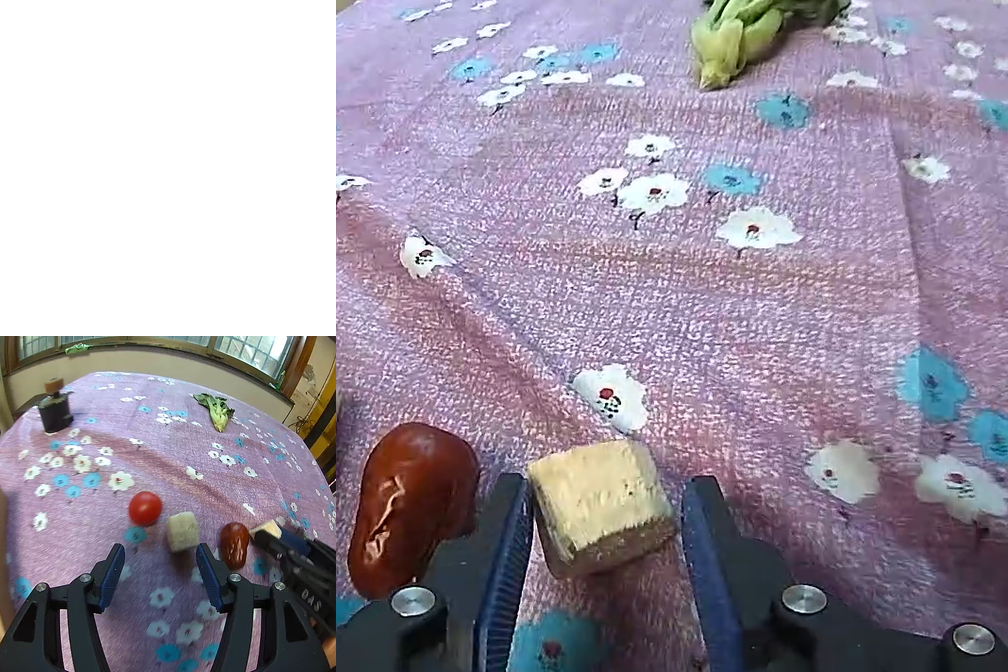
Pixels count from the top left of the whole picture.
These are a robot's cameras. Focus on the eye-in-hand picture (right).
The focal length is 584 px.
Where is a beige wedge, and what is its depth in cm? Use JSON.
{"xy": [600, 504], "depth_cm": 11.5}
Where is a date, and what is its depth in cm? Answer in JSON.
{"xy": [412, 506], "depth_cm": 12.6}
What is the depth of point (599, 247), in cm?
19.9
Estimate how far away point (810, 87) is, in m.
0.246
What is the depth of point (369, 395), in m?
0.177
